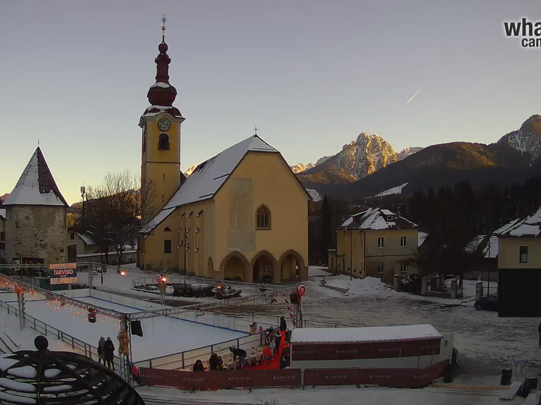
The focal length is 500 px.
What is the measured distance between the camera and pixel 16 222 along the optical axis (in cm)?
4100

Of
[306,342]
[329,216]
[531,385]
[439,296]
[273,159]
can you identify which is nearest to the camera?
[531,385]

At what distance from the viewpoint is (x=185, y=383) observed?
14160mm

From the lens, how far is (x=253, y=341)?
19961mm

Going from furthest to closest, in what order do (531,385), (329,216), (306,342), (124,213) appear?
(329,216), (124,213), (306,342), (531,385)

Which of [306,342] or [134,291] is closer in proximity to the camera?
[306,342]

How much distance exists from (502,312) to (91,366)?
30.5ft

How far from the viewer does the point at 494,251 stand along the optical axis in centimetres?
4753

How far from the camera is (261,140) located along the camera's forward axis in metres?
43.5

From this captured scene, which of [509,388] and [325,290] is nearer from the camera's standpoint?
[509,388]

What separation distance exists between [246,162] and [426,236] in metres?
29.6

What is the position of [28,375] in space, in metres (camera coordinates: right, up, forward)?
(-1.59, -1.14, 3.17)

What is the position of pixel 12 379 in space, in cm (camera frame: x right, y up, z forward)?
(-172, -118, 322)

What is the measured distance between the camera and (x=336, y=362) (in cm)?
1617

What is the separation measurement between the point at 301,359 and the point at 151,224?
3780 cm

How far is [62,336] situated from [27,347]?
1.27 meters

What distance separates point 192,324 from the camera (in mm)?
23704

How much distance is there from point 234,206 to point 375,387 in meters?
27.6

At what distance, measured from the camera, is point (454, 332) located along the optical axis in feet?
74.5

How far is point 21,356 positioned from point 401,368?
13.5 m

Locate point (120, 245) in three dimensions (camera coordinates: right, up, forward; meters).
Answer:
(-16.06, -4.59, 52.07)

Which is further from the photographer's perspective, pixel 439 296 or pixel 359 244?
pixel 359 244

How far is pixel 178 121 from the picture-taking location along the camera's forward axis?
55231 millimetres
